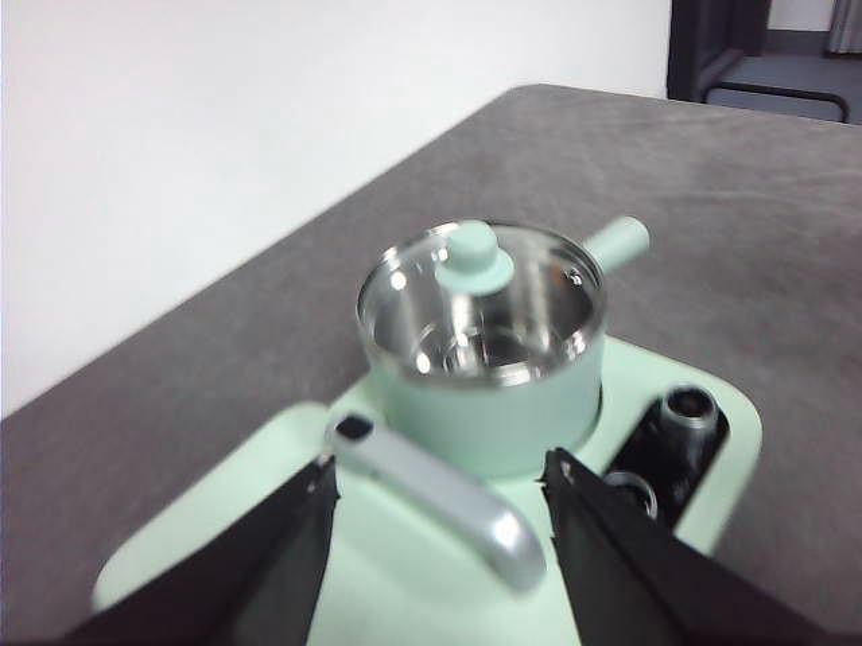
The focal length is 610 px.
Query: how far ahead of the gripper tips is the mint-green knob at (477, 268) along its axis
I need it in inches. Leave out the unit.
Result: 10
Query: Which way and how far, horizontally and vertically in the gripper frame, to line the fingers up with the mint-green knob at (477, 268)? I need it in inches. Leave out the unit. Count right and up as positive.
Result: 1, -1
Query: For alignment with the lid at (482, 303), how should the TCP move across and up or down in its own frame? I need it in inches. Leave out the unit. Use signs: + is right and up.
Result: 1, -2
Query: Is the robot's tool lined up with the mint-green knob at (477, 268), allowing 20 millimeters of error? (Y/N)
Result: N.
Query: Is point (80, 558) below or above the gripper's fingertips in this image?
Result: Below.
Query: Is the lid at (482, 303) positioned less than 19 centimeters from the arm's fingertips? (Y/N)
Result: N.
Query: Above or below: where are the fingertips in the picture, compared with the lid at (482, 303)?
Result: Below.
